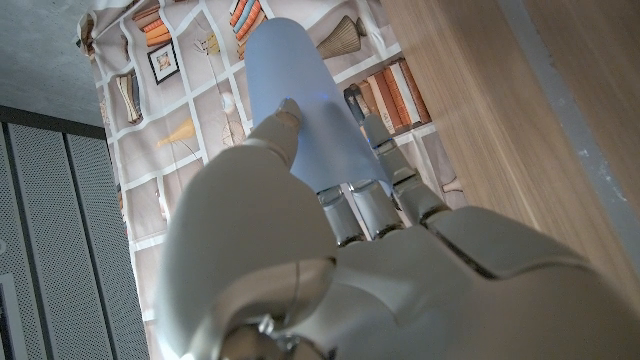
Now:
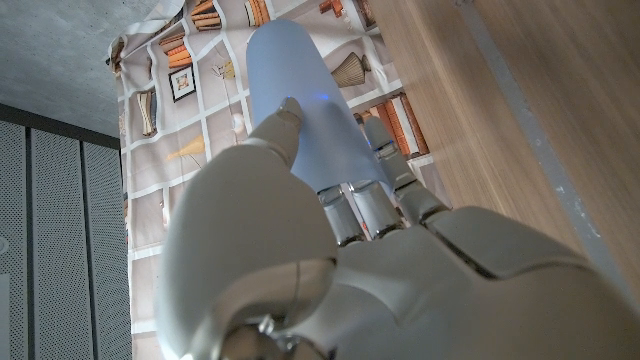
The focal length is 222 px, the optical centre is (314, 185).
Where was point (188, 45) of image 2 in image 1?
[165, 18]
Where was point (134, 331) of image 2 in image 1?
[146, 320]
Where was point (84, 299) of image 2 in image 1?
[92, 291]
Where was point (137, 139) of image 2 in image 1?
[123, 127]
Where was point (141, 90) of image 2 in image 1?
[120, 73]
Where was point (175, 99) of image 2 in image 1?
[158, 81]
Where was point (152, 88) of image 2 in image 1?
[131, 70]
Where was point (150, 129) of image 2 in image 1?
[135, 116]
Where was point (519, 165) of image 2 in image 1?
[536, 128]
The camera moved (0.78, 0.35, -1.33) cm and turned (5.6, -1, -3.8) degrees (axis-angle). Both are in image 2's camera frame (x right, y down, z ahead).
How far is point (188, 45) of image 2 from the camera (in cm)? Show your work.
In image 1: (165, 18)
Lens distortion: small, but non-square pixels can throw off triangulation
Depth ≈ 72.3 cm
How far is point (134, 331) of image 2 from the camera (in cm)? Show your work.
In image 1: (146, 320)
Lens distortion: small, but non-square pixels can throw off triangulation
Depth ≈ 58.9 cm
